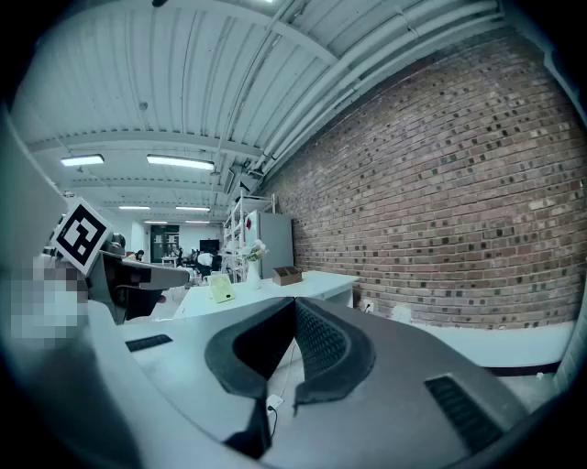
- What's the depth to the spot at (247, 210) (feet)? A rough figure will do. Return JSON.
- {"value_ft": 9}
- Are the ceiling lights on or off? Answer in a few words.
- They are on
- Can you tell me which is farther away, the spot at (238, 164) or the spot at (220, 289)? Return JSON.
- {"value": "spot at (238, 164)"}
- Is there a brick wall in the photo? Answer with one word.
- Yes
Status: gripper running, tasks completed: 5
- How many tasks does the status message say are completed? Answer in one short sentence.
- The status message says 5 tasks are completed.
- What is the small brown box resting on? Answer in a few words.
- On the white table
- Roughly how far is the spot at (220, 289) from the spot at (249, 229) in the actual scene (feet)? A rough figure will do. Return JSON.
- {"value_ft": 4}
